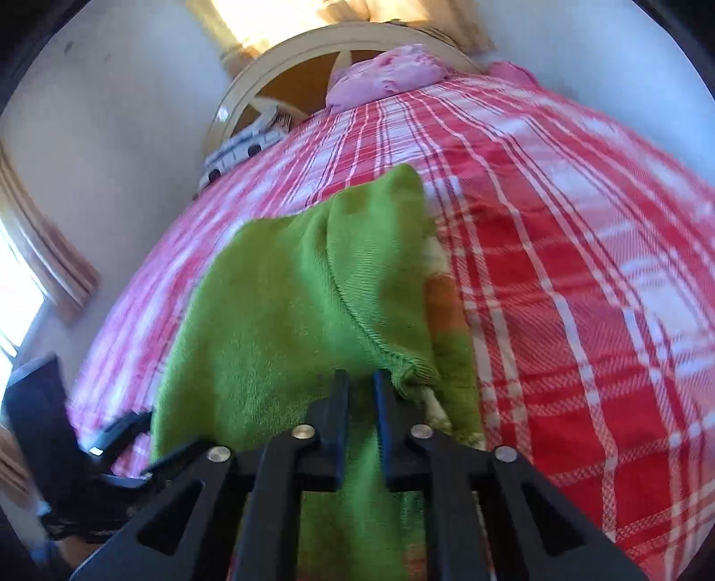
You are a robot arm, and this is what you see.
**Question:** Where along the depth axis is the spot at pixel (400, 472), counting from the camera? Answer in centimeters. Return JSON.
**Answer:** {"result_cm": 6.2}

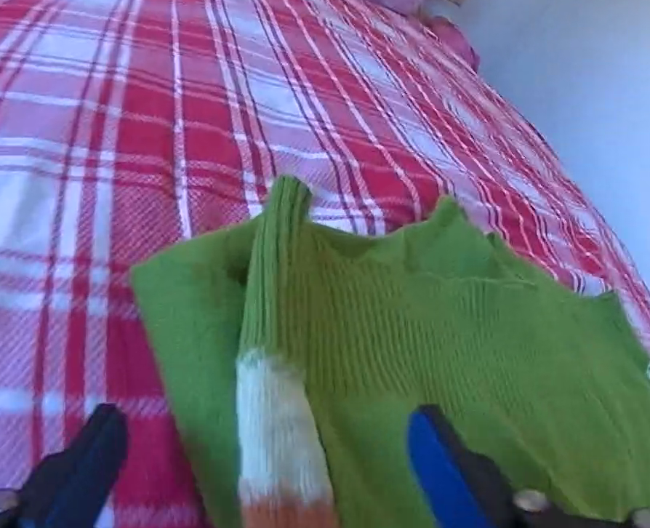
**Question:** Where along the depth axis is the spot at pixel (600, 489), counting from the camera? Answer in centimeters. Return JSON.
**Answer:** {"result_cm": 19.3}

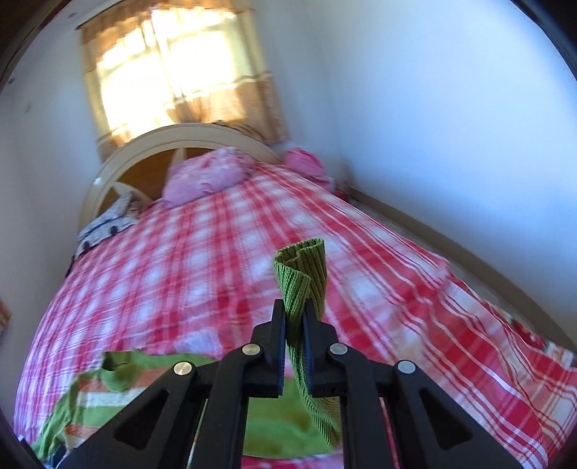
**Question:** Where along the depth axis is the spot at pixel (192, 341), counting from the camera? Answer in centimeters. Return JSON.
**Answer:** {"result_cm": 35.4}

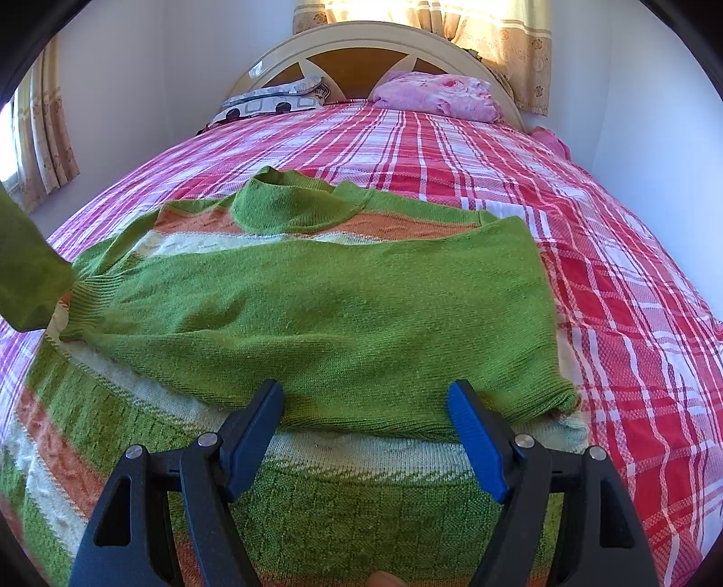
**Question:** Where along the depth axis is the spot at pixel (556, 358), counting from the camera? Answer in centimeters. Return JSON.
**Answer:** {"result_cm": 10.5}

